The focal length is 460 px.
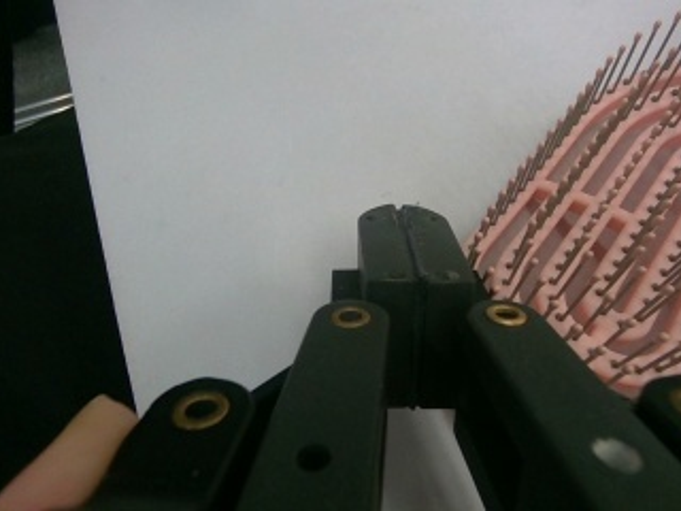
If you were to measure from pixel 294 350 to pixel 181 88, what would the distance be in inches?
3.90

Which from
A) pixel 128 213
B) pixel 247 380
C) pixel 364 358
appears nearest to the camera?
pixel 364 358

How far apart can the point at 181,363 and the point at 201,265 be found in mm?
26

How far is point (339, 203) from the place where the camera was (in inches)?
5.12

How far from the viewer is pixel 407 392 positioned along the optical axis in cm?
8.2

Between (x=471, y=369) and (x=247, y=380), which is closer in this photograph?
(x=471, y=369)

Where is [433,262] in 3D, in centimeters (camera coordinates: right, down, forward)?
(1.7, 0.1, 8.4)

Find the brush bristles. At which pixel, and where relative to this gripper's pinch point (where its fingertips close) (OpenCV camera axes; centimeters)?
(658,213), offset (7.0, -1.7, 0.6)

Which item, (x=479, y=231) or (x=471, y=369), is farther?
(x=479, y=231)

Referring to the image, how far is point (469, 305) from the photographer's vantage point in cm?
7.8

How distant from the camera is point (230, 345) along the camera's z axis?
0.11 m

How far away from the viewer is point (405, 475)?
97mm

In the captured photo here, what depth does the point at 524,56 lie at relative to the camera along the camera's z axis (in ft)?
0.50

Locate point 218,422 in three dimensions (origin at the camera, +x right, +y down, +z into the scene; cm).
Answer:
(-1.5, 2.0, 5.7)

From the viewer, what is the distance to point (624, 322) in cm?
10.7

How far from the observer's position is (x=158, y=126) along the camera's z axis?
0.15m

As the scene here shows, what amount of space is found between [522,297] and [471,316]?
4.1cm

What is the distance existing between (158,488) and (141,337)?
7.4cm
